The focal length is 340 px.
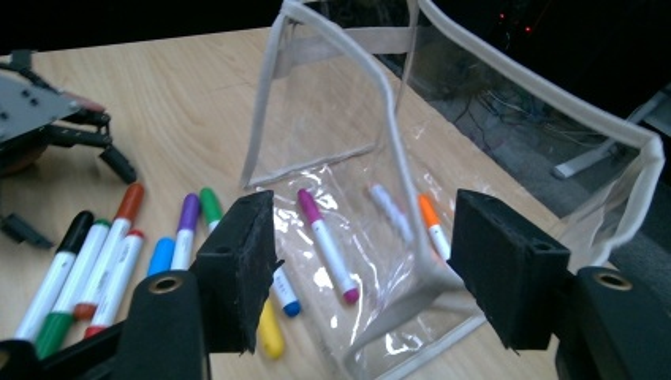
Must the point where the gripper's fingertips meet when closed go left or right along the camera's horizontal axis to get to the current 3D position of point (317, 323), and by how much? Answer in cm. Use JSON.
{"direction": "left", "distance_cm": 2.4}

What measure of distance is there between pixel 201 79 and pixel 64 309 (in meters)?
0.345

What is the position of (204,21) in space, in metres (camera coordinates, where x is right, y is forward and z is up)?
(-0.405, 1.068, 0.532)

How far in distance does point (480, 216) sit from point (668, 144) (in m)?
2.185

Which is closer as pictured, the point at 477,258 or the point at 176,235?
the point at 477,258

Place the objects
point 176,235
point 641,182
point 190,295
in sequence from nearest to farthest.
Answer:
point 190,295 → point 641,182 → point 176,235

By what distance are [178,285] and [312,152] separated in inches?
14.98

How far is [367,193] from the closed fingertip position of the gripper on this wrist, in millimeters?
299

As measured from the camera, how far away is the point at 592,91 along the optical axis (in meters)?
1.726

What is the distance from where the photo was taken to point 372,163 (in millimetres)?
446

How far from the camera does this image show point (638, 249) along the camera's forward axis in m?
1.356

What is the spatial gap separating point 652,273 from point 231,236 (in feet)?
5.747

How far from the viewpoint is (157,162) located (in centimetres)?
38.8

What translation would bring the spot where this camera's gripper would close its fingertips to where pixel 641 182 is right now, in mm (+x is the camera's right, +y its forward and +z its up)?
(151, 65, 13)

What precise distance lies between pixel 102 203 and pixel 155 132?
0.373 ft

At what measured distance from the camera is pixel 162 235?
331 mm

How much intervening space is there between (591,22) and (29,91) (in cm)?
196.4

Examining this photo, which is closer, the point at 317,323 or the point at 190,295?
the point at 190,295

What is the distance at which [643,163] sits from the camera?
19.1 cm

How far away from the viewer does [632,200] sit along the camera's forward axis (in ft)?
0.555

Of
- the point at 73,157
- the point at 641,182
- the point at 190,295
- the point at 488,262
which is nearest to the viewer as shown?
the point at 190,295

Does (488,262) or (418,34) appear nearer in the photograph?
(488,262)

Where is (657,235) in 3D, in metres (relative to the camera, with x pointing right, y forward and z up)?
(1.352, 1.428, -0.183)

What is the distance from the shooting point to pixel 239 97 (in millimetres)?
486

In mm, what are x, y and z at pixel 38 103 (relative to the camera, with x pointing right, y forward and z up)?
(-222, 256, 66)

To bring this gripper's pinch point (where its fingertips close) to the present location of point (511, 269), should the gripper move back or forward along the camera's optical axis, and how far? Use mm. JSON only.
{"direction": "back", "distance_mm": 38}

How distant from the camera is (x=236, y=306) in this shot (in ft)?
0.232
